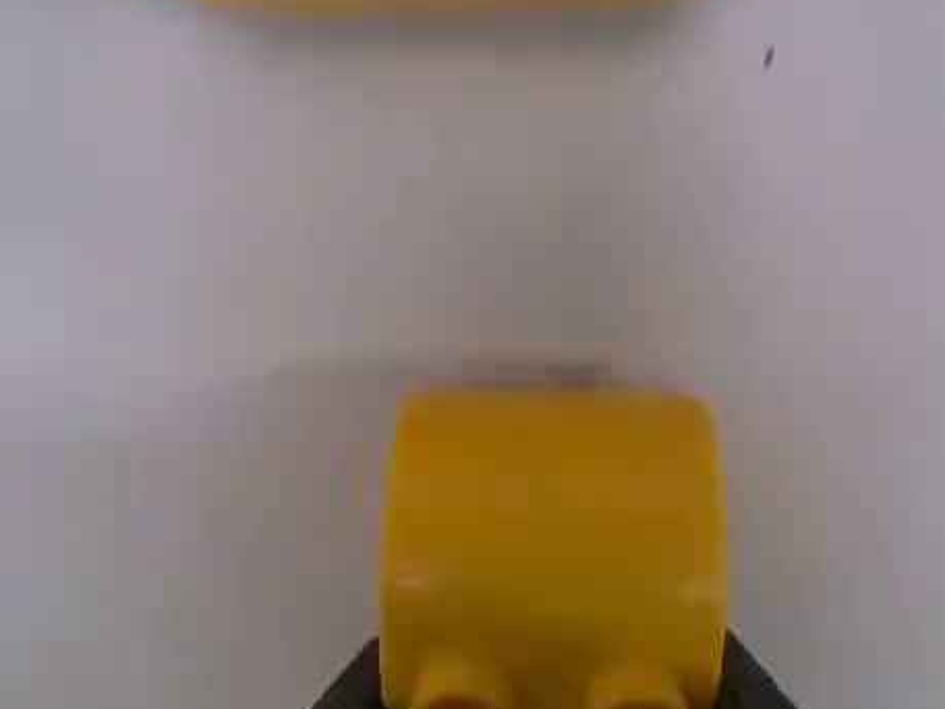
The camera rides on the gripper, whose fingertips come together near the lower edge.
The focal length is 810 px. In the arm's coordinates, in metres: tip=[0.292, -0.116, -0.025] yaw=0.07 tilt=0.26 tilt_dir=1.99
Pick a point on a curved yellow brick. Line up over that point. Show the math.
Curved yellow brick: pixel (554, 500)
Going straight down, the gripper lands at: (550, 676)
Offset right in the image ≈ 0.002 m
Offset up in the image ≈ 0.026 m
Image right, in the arm's axes = (cos(yaw), sin(yaw)) = (cos(0.07), sin(0.07)) = (0.998, 0.070)
Image up, in the arm's axes = (-sin(yaw), cos(yaw)) = (-0.070, 0.998)
Move = offset right × image right + offset up × image up = 0.002 × (0.998, 0.070) + 0.026 × (-0.070, 0.998) = (0.000, 0.026) m
Target = tip + move = (0.292, -0.116) + (0.000, 0.026) = (0.292, -0.090) m
Length of the move = √(0.000² + 0.026²) = 0.026 m
Already lined up (within 0.02 m)? 0.026 ≥ 0.02, so no
